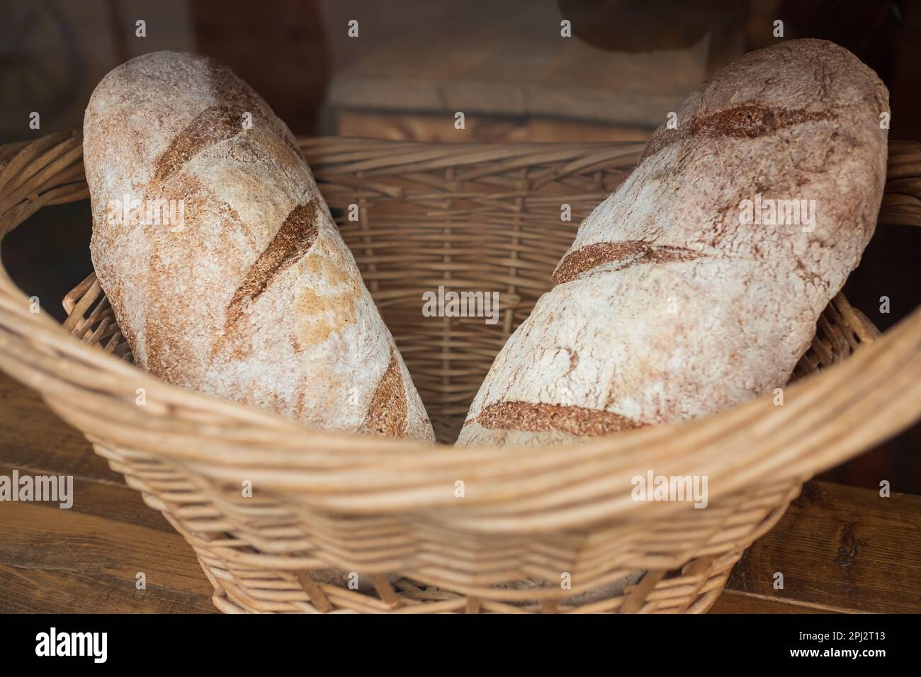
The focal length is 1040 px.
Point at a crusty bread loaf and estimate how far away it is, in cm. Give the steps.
Position in the image: (701, 257)
Edges: (528, 441), (874, 76)
Apparent span = √((874 - 528)² + (441 - 76)²) = 503 px
True span ≈ 27.0 cm
Depth = focal length · true span / apparent span = 1040 · 27.0 / 503 = 55.8 cm
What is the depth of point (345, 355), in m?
0.587
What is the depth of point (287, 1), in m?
0.795
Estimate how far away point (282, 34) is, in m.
0.819
